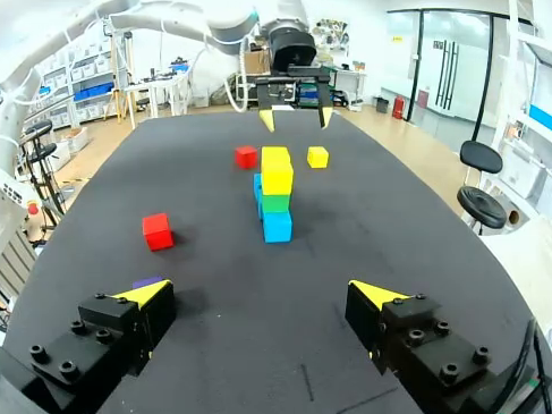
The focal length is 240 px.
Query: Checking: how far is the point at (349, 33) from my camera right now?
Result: Estimated at 3.55 metres.
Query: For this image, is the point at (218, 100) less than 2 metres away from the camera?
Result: No.
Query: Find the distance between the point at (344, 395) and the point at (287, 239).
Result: It's about 0.18 metres.
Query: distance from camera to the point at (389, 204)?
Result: Around 0.36 metres.
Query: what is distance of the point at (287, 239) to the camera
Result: Looks like 0.28 metres.
